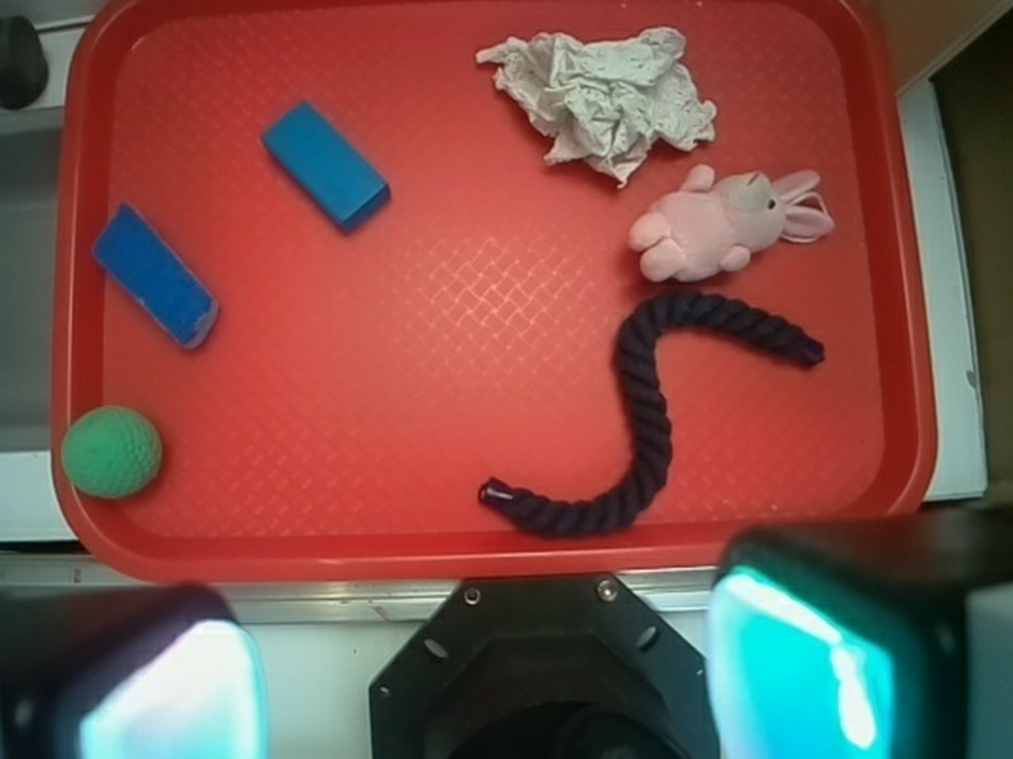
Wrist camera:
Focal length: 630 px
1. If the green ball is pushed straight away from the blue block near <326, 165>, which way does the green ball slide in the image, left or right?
left
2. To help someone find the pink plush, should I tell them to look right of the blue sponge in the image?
yes
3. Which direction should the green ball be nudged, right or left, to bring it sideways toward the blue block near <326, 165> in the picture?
right
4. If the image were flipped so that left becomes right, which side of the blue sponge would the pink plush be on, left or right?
left
